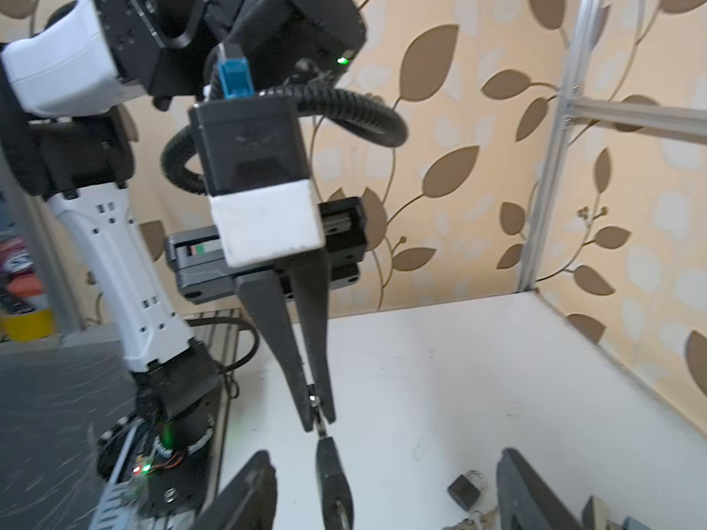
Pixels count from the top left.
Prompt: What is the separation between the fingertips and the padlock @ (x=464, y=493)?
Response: About 16.7 in

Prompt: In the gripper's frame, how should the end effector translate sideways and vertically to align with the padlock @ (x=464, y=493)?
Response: 3.9 in to the right, 13.9 in down

